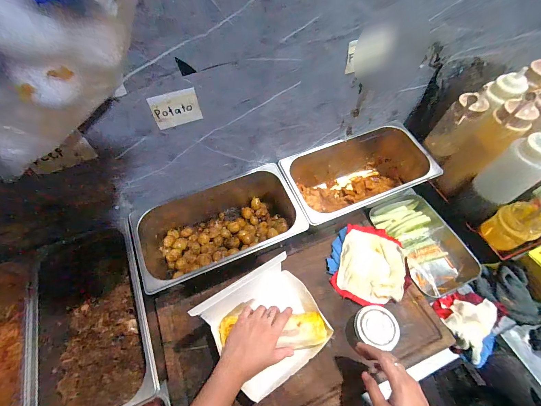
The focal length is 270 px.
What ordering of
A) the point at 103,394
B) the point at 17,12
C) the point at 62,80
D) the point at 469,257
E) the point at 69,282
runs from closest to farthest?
the point at 17,12
the point at 62,80
the point at 103,394
the point at 69,282
the point at 469,257

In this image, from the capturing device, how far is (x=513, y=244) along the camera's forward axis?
1.760 feet

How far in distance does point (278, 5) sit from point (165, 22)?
0.145 meters

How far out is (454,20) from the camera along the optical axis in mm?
483

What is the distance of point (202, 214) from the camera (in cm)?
63.0

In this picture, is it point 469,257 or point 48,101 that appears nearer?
point 48,101

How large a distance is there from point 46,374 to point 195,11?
57.7 cm

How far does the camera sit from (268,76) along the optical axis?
16.61 inches

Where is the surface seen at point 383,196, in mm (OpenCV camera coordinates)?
(244, -14, 578)

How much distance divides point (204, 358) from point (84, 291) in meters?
0.261

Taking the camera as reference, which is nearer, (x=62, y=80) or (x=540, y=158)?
(x=62, y=80)

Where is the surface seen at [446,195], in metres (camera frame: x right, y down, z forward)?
(0.419, -0.018, 0.635)

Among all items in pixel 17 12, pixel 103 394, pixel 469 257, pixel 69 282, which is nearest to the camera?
pixel 17 12

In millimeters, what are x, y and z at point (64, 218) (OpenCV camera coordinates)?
(-388, 30, 501)

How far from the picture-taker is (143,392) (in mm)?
387

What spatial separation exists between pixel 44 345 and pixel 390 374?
0.538m

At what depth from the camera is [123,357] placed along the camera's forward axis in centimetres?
45.2

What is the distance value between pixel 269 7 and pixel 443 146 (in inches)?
19.69

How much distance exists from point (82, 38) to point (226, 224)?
47.7 centimetres

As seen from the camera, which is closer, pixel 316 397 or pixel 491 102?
pixel 316 397

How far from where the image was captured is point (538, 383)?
0.489m

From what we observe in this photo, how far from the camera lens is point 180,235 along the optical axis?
0.610 metres

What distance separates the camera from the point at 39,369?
16.43 inches
